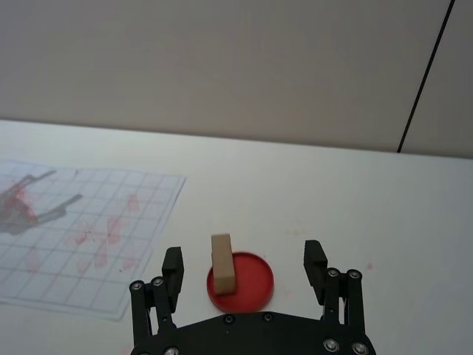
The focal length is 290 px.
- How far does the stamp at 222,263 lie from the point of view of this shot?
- 26.0 centimeters
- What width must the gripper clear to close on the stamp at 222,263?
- 1.8 centimeters
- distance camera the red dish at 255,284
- 27.6 centimeters
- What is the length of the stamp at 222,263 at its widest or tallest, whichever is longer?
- 5.4 centimeters
